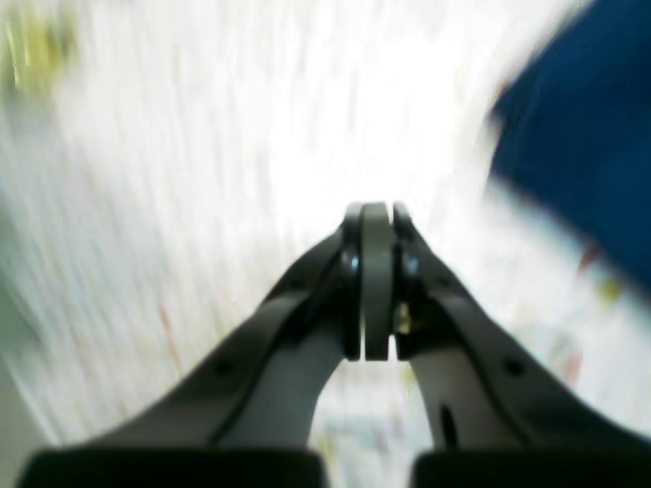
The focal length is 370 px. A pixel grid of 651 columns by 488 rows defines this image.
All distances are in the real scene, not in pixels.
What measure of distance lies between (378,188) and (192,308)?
16.2 cm

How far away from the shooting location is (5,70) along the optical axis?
375mm

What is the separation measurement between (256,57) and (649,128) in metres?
0.22

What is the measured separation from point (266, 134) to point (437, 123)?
0.351 feet

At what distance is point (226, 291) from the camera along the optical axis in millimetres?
261

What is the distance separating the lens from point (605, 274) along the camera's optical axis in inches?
6.24

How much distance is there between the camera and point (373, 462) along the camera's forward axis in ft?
0.71

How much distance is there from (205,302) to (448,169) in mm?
188

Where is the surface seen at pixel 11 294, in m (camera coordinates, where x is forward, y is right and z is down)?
(0.362, -0.276, 0.045)

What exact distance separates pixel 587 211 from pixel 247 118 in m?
0.20

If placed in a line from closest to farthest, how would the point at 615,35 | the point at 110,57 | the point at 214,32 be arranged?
the point at 615,35
the point at 214,32
the point at 110,57

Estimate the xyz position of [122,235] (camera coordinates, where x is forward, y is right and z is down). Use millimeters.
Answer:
(310, -156, -6)

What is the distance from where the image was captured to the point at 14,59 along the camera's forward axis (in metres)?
0.37

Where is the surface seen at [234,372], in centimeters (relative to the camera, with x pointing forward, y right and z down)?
(6.5, -1.5, 2.2)

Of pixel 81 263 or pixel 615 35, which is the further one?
pixel 81 263

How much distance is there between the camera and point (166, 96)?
280mm

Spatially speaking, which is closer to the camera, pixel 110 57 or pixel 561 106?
pixel 561 106

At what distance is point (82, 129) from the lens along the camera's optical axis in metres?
0.33

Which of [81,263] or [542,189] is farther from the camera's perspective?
[81,263]

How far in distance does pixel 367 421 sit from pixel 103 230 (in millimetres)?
255

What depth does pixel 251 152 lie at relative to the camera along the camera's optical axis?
0.804ft

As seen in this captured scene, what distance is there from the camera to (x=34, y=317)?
0.36 m

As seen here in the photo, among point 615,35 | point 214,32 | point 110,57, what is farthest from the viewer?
point 110,57
